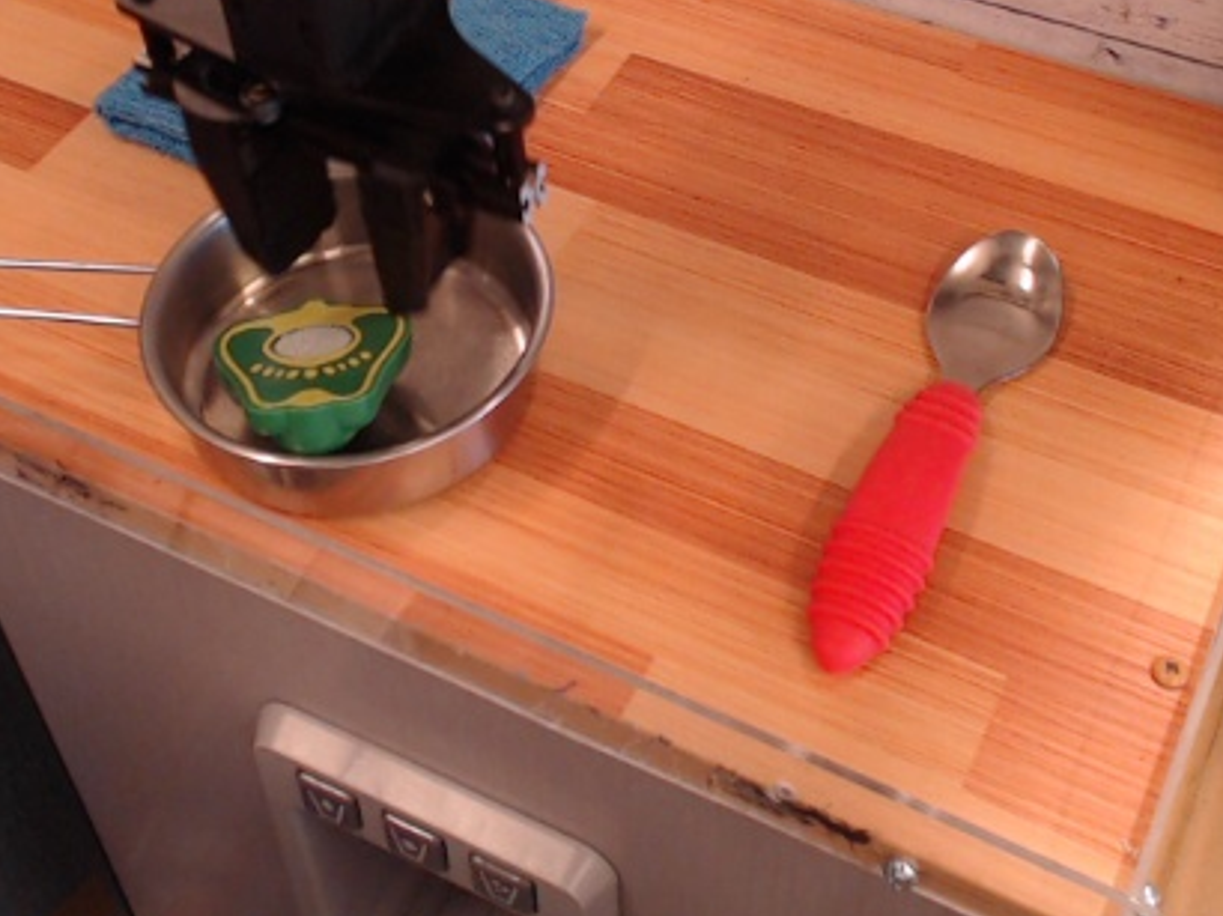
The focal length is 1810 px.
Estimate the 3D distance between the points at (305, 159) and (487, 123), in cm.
7.8
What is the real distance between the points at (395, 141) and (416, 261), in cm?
2.8
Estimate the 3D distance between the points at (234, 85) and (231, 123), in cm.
0.9
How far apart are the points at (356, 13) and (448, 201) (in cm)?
4.7
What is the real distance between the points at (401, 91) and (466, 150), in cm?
2.1
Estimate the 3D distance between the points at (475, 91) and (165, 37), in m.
0.083
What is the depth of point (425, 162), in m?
0.371
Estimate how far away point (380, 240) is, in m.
0.388
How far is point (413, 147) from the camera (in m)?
0.373
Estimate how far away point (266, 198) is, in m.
0.410
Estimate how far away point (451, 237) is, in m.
0.411
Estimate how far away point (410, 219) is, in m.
0.377
